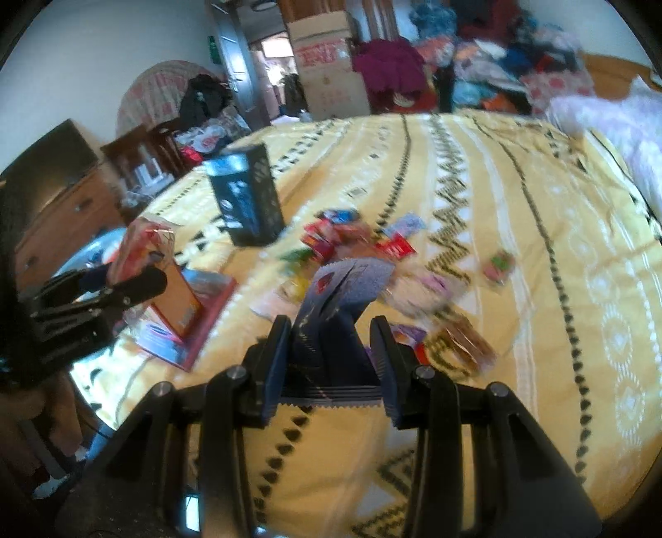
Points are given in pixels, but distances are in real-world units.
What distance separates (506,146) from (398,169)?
0.42 m

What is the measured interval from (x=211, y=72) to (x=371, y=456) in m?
3.09

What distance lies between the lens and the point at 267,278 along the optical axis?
1.334 feet

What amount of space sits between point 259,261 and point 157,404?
0.39 metres

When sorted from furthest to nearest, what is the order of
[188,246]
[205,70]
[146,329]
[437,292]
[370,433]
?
[205,70]
[188,246]
[146,329]
[437,292]
[370,433]

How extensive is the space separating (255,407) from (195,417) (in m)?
0.02

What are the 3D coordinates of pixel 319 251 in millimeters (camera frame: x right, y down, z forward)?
(-12, -18, 392)

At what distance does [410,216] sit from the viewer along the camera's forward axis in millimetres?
458

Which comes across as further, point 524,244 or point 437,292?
point 524,244

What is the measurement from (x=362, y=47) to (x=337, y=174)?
1.52 metres

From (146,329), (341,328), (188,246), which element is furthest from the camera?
(188,246)

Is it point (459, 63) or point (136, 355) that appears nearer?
point (136, 355)

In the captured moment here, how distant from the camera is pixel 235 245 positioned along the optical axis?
19.57 inches

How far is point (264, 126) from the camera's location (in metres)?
2.63

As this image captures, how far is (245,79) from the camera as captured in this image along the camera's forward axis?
2107mm

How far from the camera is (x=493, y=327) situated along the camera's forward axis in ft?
0.85

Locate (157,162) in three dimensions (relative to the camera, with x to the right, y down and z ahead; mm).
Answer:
(-1198, -706, 1401)

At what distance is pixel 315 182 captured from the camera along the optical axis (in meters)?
0.64

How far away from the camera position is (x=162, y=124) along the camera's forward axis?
157.7 centimetres

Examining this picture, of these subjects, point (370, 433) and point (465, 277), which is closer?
point (370, 433)

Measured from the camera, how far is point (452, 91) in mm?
1212

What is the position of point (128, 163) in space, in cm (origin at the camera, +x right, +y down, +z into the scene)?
(-144.9, -72.7, 132.5)
